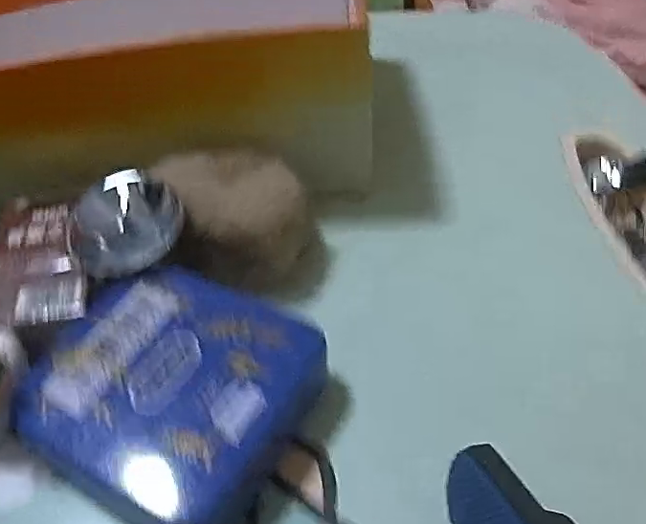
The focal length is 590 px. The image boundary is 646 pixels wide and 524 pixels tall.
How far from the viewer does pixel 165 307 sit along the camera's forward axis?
0.469 ft

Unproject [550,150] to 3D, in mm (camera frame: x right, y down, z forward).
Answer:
(95, -45, 229)

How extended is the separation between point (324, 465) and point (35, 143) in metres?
0.142

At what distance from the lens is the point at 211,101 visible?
17.9cm

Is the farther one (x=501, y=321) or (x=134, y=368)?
(x=501, y=321)

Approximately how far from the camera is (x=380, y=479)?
0.133 meters

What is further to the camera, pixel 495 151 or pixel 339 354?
pixel 495 151

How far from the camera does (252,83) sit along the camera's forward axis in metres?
0.177

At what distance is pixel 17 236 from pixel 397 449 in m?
0.131

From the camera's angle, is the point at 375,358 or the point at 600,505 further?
the point at 375,358

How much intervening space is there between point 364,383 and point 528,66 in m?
0.213

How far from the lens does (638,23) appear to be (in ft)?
1.966

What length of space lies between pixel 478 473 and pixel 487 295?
8.2 centimetres

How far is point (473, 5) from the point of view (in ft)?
1.895

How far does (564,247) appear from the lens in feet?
0.614

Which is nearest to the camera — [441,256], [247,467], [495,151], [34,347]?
[247,467]

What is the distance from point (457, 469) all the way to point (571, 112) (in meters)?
0.201

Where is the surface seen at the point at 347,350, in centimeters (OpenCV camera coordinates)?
(0.7, 2.4, 16.2)

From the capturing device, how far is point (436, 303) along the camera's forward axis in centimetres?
17.2

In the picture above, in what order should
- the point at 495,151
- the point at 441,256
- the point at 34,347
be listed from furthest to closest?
the point at 495,151
the point at 441,256
the point at 34,347

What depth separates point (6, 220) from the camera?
177mm

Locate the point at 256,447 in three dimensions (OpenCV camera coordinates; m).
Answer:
(-0.013, 0.039, 0.121)
